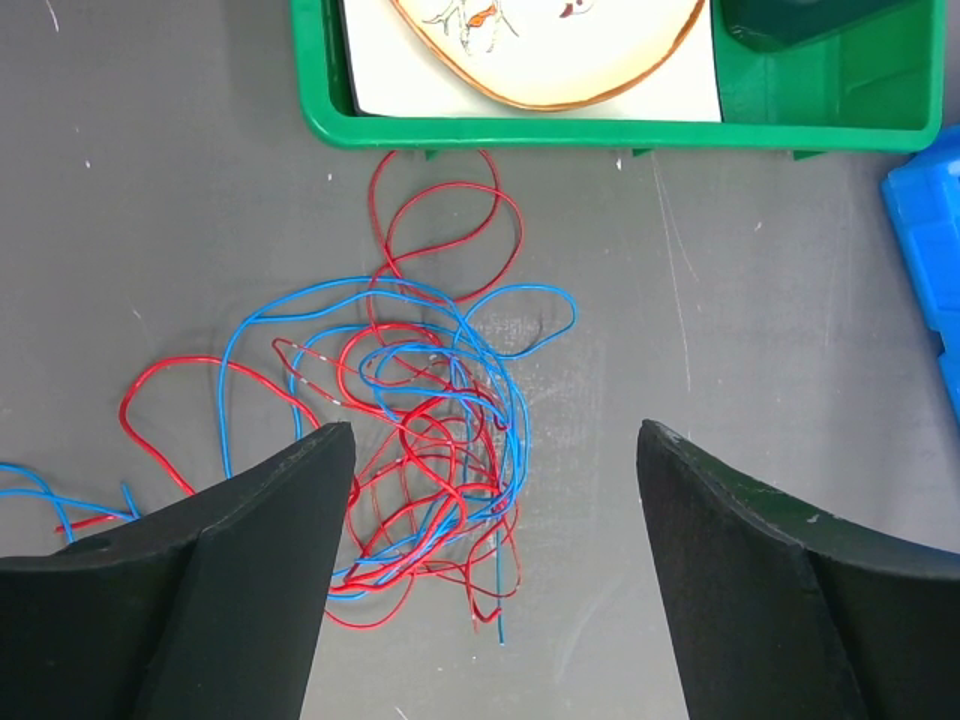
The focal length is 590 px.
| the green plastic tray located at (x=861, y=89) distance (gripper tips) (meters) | 0.39 |
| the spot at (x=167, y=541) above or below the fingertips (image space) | below |
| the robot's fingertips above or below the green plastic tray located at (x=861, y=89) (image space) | below |
